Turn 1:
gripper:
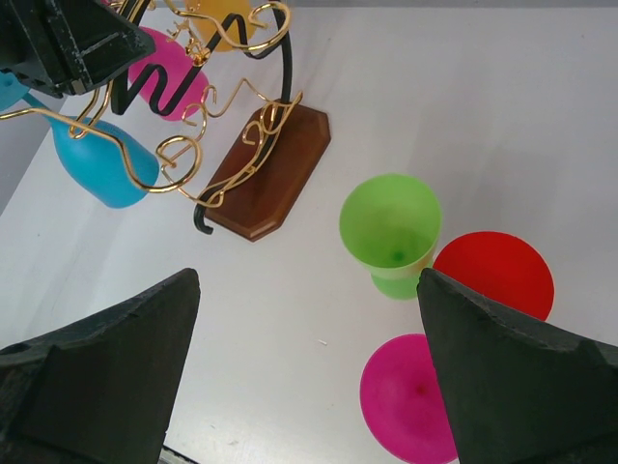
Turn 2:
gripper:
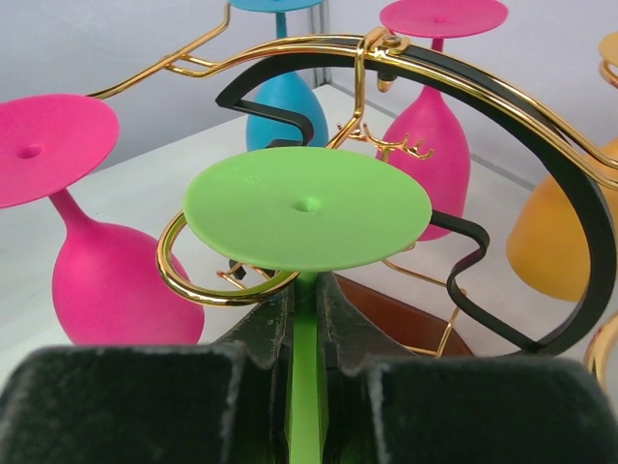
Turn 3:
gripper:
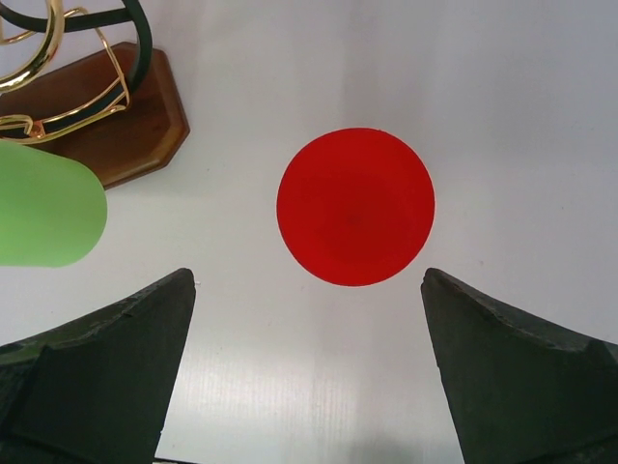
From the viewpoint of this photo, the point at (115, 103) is 36.5cm away.
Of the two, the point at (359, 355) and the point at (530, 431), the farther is the point at (359, 355).
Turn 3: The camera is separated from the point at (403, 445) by 35.1cm.
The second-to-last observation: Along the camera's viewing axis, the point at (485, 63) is 53.1cm out.
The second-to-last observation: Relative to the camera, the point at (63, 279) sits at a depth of 19.8cm.
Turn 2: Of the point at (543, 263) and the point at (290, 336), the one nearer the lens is the point at (290, 336).
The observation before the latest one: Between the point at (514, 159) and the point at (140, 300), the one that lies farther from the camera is the point at (514, 159).
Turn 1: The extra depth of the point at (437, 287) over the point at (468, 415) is 2.3cm.
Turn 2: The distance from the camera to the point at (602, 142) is 45.6cm.
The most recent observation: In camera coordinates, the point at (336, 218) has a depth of 20.3cm.
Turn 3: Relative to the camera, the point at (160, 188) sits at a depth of 38.8cm.
